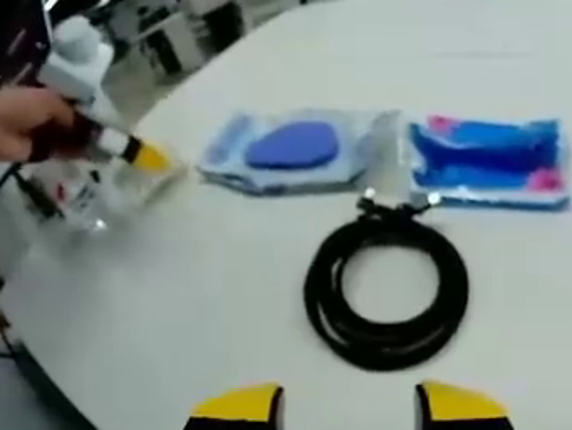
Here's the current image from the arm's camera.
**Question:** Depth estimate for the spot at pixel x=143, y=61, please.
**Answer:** 4255 mm.

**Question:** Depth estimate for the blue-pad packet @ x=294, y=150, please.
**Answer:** 354 mm.

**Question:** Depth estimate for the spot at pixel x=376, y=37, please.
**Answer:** 575 mm.

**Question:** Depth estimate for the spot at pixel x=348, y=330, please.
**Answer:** 198 mm.

